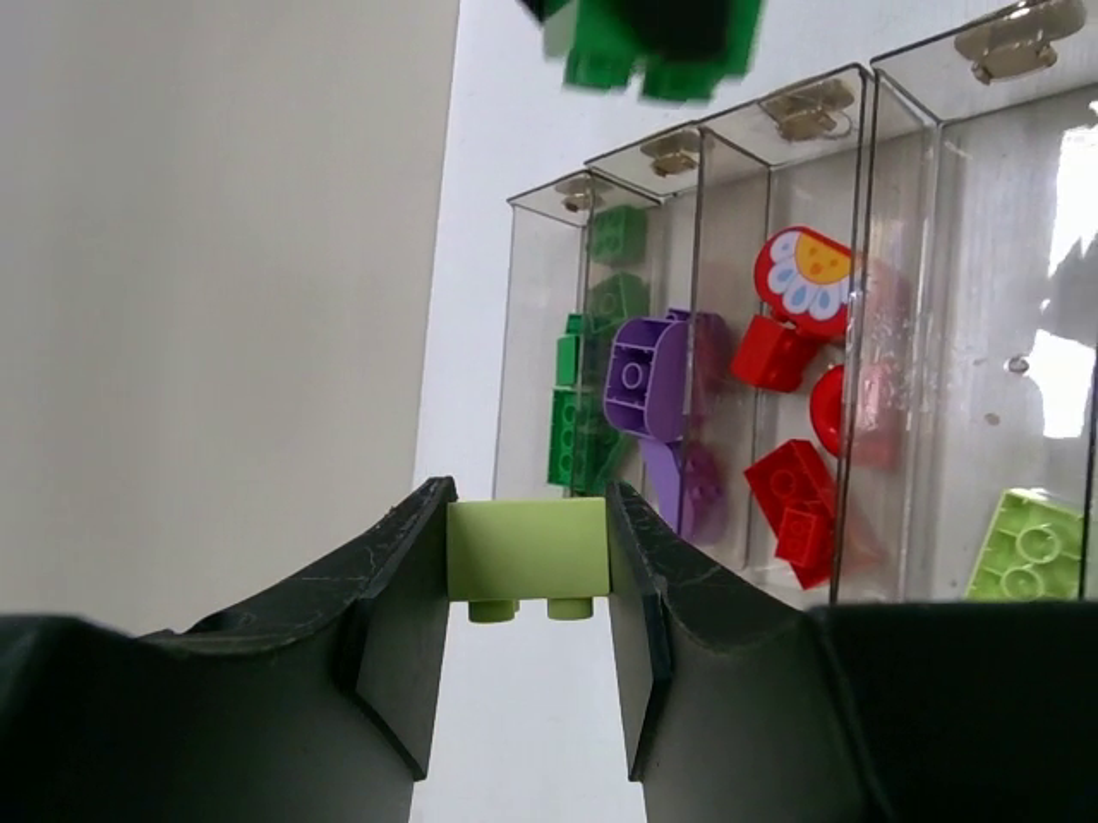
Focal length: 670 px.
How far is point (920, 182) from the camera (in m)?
0.303
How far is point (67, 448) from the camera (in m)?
0.465
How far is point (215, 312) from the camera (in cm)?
52.2
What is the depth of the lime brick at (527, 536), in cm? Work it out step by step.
Actual size ≈ 1.9 cm
Endpoints: (526, 501), (529, 598)
Apparent size = sqrt((529 - 526)^2 + (598 - 501)^2) = 97 px
Depth = focal length * actual size / apparent size = 670 * 1.9 / 97 = 13.1 cm
